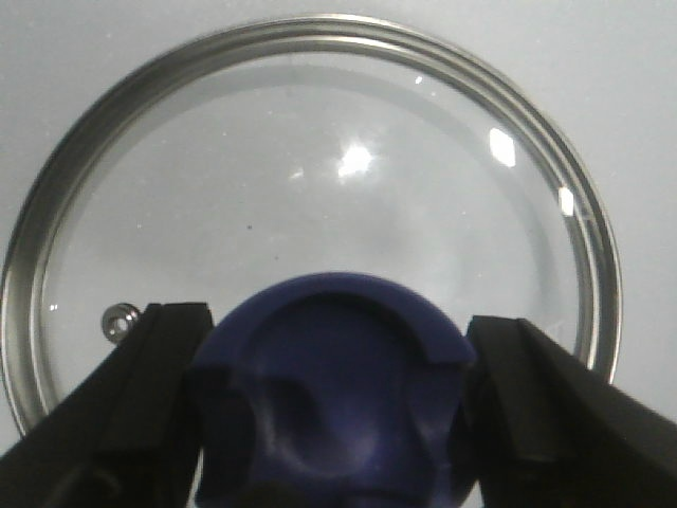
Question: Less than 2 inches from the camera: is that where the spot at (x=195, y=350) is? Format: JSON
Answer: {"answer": false}

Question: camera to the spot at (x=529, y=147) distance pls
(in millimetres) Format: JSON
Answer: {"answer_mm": 158}

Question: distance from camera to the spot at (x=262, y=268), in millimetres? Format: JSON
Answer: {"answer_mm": 153}

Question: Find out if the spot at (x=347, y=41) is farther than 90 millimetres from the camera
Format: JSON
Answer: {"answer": true}

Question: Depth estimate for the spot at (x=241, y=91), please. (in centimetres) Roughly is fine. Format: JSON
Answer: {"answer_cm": 14}

